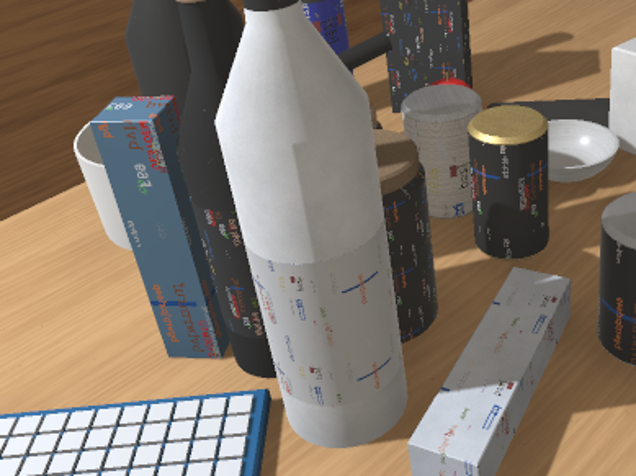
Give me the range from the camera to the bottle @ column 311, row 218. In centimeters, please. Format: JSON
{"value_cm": 45.0}
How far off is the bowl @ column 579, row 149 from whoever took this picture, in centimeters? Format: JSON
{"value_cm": 81.4}
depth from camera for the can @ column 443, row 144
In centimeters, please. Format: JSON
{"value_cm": 71.1}
